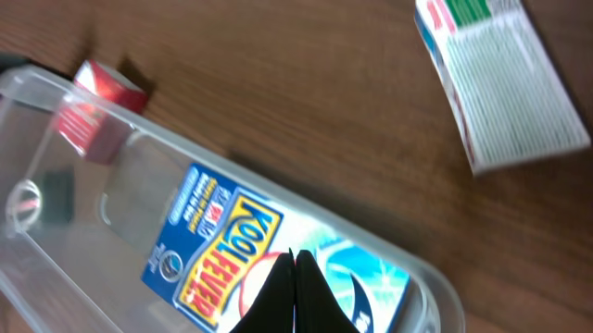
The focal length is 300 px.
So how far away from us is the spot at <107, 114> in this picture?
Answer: approx. 27.6cm
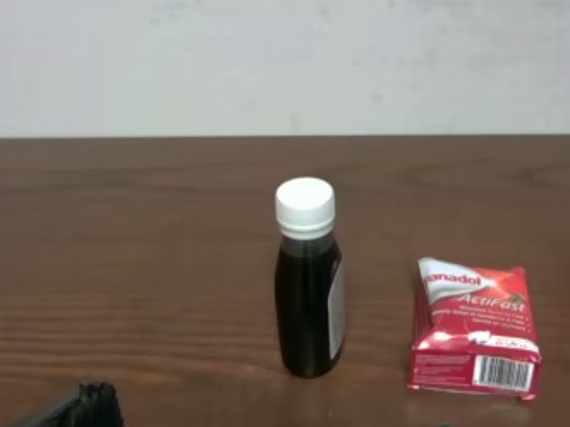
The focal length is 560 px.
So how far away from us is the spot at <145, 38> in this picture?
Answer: approx. 58.6cm
